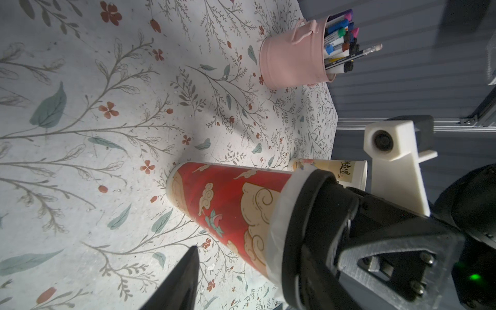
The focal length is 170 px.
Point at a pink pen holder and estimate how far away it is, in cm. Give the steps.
Position in the image: (292, 52)
Edge pixels: (259, 58), (323, 50)
Span in pixels = sqrt((323 - 259)**2 + (58 - 50)**2) = 64 px
True span ~ 11.2 cm
Depth = focal length * true span / span in pixels = 170 * 11.2 / 64 = 29.7 cm
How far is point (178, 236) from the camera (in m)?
0.23
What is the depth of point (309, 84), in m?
0.32
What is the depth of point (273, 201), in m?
0.12
